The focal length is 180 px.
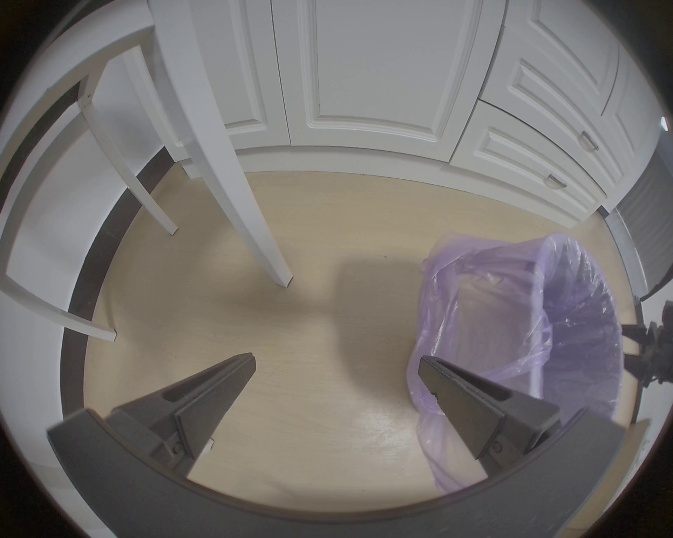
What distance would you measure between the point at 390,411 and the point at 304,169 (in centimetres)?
58.1

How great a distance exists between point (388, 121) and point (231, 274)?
0.465 meters

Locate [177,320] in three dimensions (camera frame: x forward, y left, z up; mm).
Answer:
(288, 322, -103)

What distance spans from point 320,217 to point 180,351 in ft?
1.322

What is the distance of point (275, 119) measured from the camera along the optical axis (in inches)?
12.88

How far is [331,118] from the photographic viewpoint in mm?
325

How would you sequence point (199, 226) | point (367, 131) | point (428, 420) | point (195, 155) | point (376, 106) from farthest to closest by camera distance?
point (199, 226)
point (367, 131)
point (376, 106)
point (428, 420)
point (195, 155)

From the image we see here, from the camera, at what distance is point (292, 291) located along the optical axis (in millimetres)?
322

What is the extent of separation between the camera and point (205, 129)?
0.275 ft

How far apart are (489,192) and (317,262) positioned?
0.570m

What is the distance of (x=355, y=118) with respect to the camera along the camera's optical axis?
1.055ft

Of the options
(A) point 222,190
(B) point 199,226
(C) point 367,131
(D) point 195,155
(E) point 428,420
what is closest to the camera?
(D) point 195,155

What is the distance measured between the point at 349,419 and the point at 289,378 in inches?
4.47

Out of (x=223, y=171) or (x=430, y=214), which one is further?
(x=430, y=214)

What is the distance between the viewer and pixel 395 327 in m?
0.294

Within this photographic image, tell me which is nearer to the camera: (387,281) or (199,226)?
(387,281)

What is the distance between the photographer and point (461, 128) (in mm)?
289

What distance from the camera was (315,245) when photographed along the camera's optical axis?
0.366m

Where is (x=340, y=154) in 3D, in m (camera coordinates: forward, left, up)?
(0.417, -0.009, 0.294)

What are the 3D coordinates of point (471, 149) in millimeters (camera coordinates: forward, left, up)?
(327, -330, 294)

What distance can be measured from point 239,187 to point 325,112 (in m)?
0.323

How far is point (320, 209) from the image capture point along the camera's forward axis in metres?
0.408

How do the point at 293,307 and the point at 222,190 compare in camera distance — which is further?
the point at 293,307
